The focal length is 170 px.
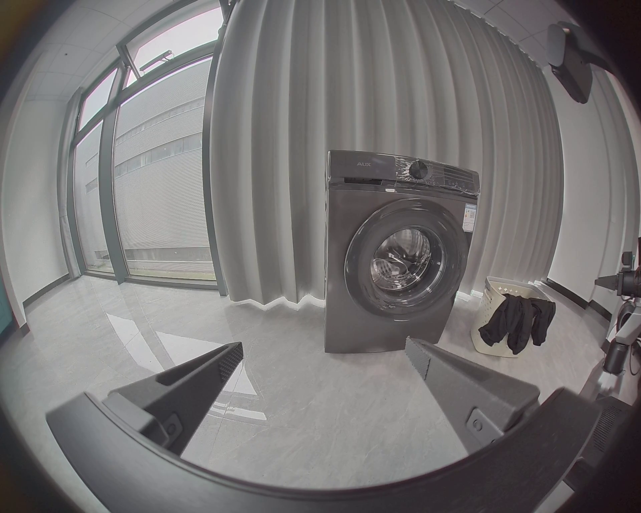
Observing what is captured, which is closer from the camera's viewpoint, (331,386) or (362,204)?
(362,204)

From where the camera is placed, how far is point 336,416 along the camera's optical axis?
1.569ft

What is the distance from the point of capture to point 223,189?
907 millimetres

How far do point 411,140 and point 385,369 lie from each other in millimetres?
1256

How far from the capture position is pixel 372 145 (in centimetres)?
88.0

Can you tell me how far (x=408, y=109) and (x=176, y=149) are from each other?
165.2cm

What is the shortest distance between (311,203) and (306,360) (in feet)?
2.736

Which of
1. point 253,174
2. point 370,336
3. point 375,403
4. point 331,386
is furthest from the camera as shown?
point 253,174

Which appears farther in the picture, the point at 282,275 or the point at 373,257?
the point at 282,275

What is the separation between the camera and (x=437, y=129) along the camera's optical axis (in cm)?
80.9

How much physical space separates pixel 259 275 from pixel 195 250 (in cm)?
76.0

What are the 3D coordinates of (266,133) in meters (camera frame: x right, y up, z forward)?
(-0.299, 0.690, 0.822)

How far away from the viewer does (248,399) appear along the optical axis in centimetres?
52.2

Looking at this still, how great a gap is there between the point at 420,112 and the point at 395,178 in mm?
770

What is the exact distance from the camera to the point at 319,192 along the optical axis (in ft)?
3.092

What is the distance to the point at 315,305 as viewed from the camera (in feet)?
3.825

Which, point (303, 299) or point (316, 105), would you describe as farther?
point (303, 299)

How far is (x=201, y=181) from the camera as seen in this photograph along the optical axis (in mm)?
1058

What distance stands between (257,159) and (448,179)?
3.004 ft

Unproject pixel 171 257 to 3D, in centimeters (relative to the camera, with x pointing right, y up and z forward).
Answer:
(-141.4, -1.1, 134.7)

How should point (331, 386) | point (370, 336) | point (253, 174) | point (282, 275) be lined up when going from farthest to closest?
point (282, 275)
point (253, 174)
point (370, 336)
point (331, 386)

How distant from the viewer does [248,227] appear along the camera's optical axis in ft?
3.242

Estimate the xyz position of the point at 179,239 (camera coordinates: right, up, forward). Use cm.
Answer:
(-123.6, 14.6, 126.9)
